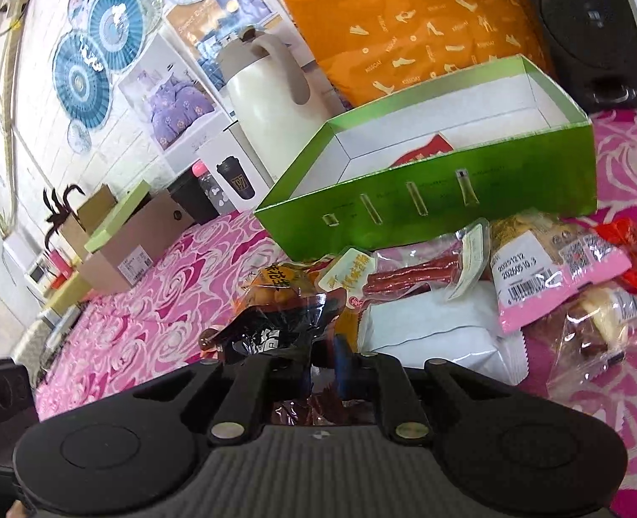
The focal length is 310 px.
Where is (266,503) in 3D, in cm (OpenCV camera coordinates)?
(-0.8, 3.7, 3.6)

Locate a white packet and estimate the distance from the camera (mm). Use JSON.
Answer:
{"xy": [431, 330], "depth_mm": 152}

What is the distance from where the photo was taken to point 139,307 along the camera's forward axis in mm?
499

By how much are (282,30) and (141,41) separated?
0.326 m

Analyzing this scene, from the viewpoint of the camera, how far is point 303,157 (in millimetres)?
357

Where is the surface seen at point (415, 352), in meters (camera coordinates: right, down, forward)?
(0.049, 0.047, 0.148)

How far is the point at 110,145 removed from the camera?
0.689m

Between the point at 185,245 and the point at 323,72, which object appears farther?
the point at 185,245

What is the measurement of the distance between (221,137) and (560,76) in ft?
1.602

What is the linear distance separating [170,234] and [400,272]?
25.44 inches

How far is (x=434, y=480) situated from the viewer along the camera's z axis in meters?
0.040

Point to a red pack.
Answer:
[426, 151]

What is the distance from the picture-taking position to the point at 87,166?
0.782 metres

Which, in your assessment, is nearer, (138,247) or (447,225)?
(447,225)

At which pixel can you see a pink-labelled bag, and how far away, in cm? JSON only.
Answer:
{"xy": [544, 267], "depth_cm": 12.1}

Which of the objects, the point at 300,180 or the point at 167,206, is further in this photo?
the point at 167,206

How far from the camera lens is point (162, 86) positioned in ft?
1.717

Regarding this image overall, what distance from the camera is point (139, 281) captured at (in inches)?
24.39

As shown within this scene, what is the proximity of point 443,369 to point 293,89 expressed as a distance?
36.4 centimetres

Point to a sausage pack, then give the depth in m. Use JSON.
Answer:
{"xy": [410, 271], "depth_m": 0.202}

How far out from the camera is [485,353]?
12.5 centimetres
